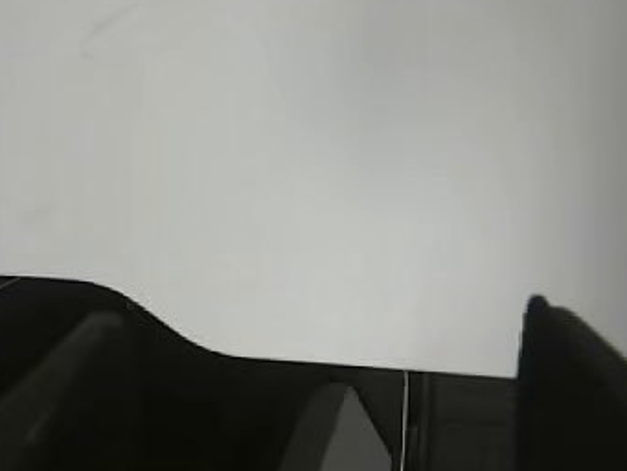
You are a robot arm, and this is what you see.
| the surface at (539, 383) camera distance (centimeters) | 10.9 |
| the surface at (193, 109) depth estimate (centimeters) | 33.0 |
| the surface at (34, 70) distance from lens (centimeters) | 33.7 |
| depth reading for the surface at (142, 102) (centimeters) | 33.3 |
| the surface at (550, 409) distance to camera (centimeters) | 10.5 |
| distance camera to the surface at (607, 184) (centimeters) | 31.2 |
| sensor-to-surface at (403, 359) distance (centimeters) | 33.1 |
